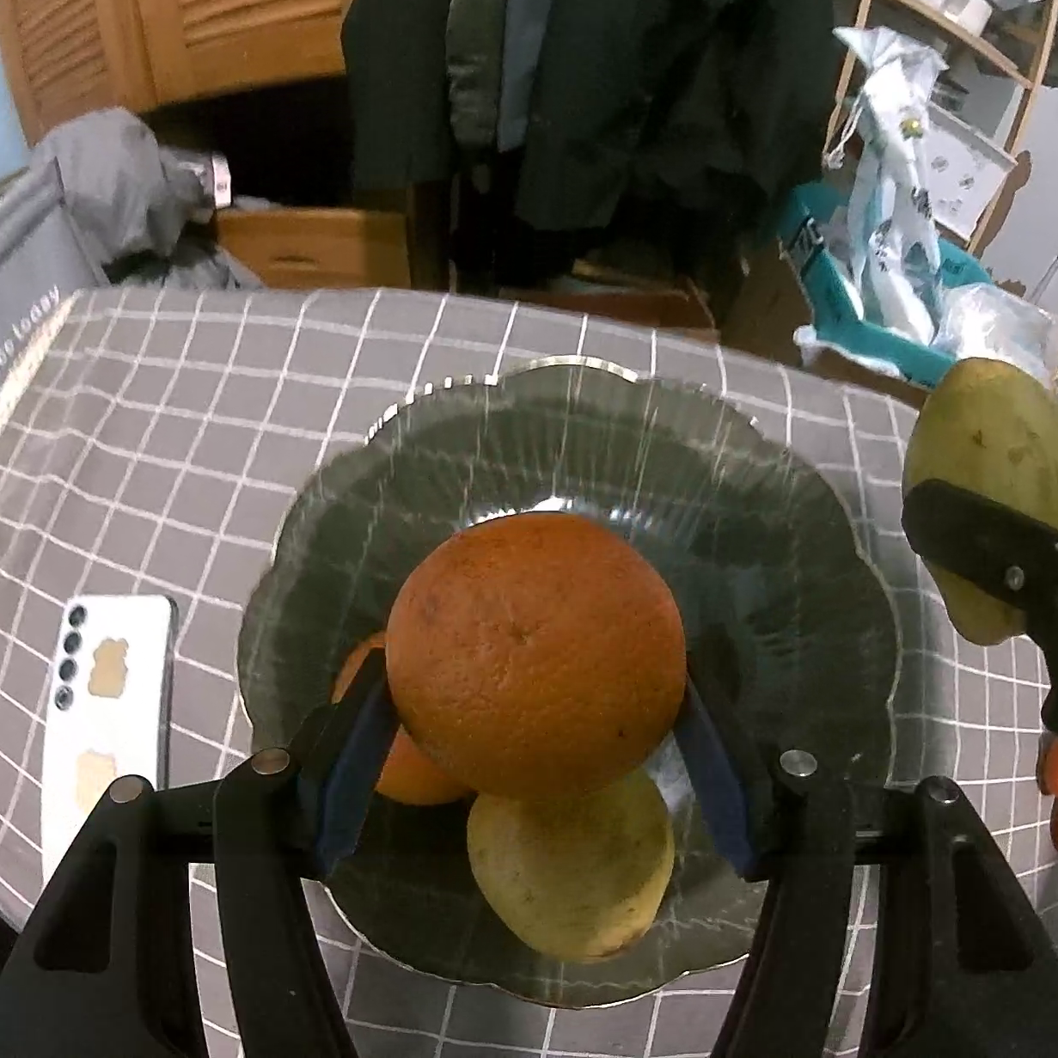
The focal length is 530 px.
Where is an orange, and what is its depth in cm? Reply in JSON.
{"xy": [536, 652], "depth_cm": 8.8}
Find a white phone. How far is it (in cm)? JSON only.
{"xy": [112, 660], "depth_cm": 18.3}
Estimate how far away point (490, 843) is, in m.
0.127
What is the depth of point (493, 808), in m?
0.131
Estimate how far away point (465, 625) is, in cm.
9.1
